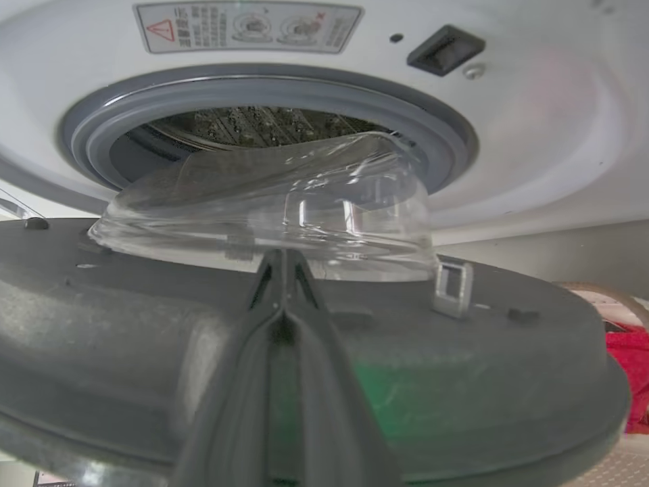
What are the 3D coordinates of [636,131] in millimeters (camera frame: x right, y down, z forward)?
(168, -61, 196)

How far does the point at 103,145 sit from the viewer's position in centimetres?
21.9

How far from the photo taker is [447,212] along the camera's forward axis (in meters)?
0.410

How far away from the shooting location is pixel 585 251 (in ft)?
1.742

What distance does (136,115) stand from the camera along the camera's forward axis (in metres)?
0.181

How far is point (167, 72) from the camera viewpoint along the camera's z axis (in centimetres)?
15.5

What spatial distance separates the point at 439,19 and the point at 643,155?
18.9 cm

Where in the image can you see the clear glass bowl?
[268, 209]

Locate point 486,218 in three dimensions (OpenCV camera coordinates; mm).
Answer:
(192, -30, 429)

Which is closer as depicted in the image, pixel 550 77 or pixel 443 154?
pixel 550 77

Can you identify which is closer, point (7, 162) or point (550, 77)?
point (550, 77)

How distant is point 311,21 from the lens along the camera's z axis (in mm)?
130

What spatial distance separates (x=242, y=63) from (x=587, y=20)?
0.433 feet

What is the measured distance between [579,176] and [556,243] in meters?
0.329

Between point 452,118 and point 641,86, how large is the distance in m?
0.083

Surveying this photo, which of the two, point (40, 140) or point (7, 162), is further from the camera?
point (7, 162)

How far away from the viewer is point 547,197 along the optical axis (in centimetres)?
33.8

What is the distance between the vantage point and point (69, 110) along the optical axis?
181 mm
